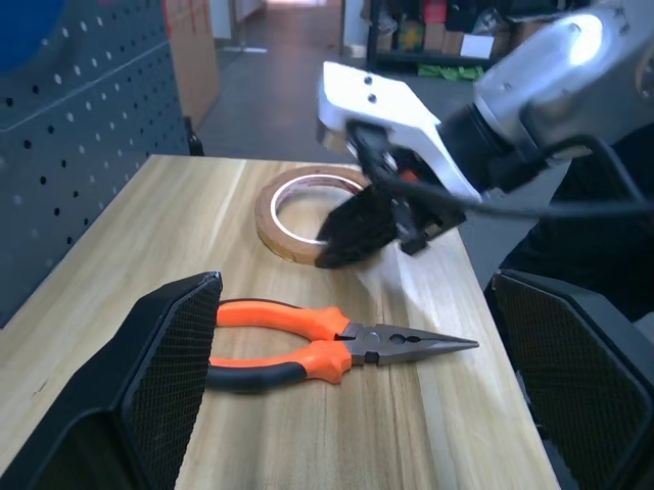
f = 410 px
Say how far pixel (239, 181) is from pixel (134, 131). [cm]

10.9 centimetres

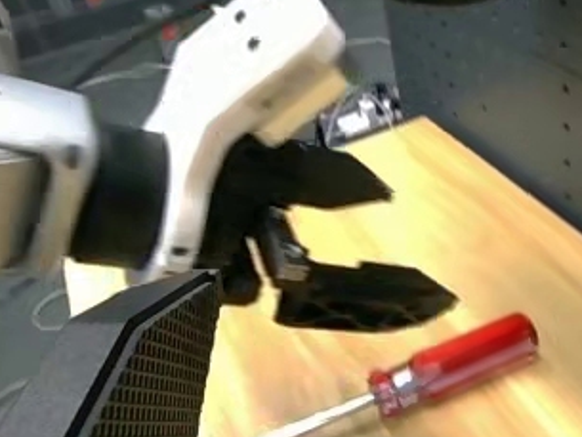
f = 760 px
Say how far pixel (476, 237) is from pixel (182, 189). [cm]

26.4 centimetres

